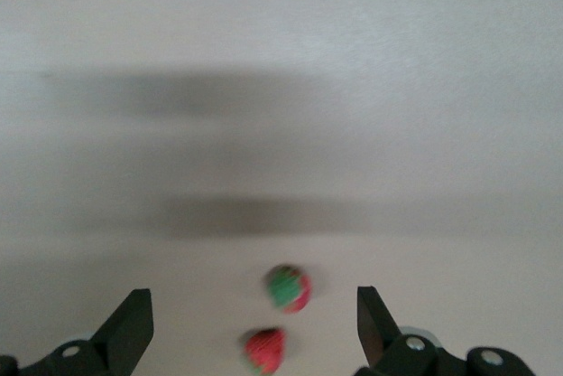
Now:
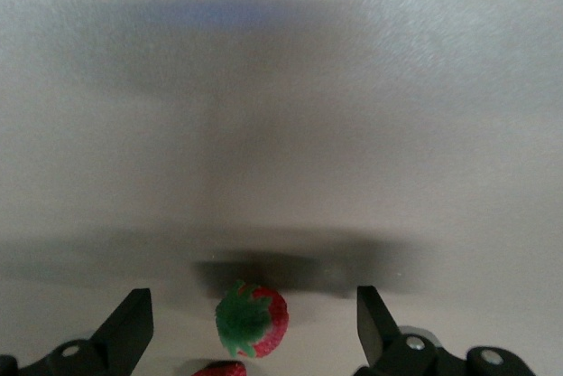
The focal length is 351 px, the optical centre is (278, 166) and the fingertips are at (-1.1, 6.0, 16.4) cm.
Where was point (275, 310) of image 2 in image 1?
[300, 283]
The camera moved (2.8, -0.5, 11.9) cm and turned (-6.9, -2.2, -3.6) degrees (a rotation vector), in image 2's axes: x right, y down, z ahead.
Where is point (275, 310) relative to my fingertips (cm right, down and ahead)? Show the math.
Match in image 1: (300, 283)
Lens distortion: small
With the camera's turn undone = (300, 283) rotated by (6.9, 2.2, 3.6) degrees = (307, 239)
Shift in y = 239 − 310 = -71 px
Pixels from centre = 239 − 166 = 73 px
Depth = (focal length × move down − pixels from centre × move ahead) / shift = (351 × (-0.5) − 73 × 11.9) / (-71) = (-175.5 − 868.7) / (-71) = -1044.2 / (-71) = 14.7 cm
Right of the camera = (x − centre x) × depth / focal length = (275 − 278) × 14.7 / 351 = -0.1 cm
Down from the camera = (y − centre y) × depth / focal length = (310 − 166) × 14.7 / 351 = 6.0 cm
Offset = (right, down, depth) − fingertips = (-0.1, 6.0, 14.7) − (-1.1, 6.0, 16.4) = (1.0, 0.0, -1.7) cm
Between the fingers? yes
